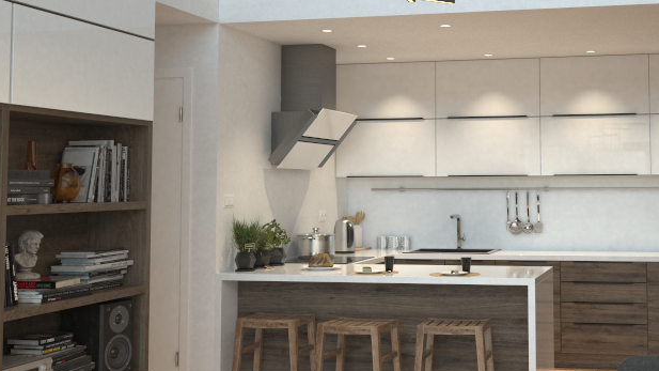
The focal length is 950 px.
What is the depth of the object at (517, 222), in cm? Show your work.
Opposite edges: (525, 191), (525, 233)
Actual size ≈ 34.0 cm
Apparent size = 233 - 191 = 42 px
Distance = focal length × actual size / apparent size = 950 × 34.0 / 42 = 769.0 cm
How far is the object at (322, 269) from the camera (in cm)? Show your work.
Opposite edges: (298, 269), (340, 268)
Actual size ≈ 27.0 cm
Apparent size = √((340 - 298)² + (269 - 268)²) = 42 px
Distance = focal length × actual size / apparent size = 950 × 27.0 / 42 = 610.7 cm
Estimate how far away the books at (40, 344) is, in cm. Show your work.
Opposite edges: (9, 345), (73, 342)
Actual size ≈ 27.1 cm
Apparent size = √((73 - 9)² + (345 - 342)²) = 64 px
Distance = focal length × actual size / apparent size = 950 × 27.1 / 64 = 402.3 cm
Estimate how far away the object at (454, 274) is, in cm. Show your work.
Opposite edges: (430, 274), (479, 274)
Actual size ≈ 29.2 cm
Apparent size = 479 - 430 = 49 px
Distance = focal length × actual size / apparent size = 950 × 29.2 / 49 = 566.1 cm
